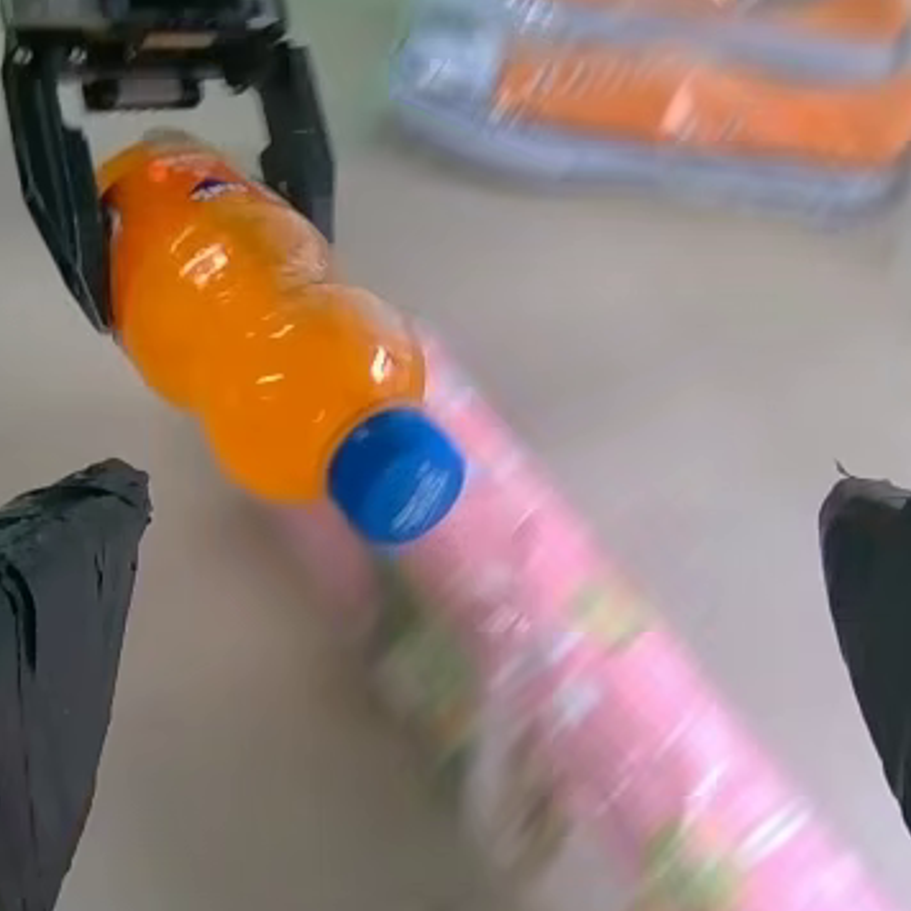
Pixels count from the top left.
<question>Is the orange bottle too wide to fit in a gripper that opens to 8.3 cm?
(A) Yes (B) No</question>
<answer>(B)</answer>
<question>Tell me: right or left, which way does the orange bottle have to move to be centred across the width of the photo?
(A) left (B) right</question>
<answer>(B)</answer>
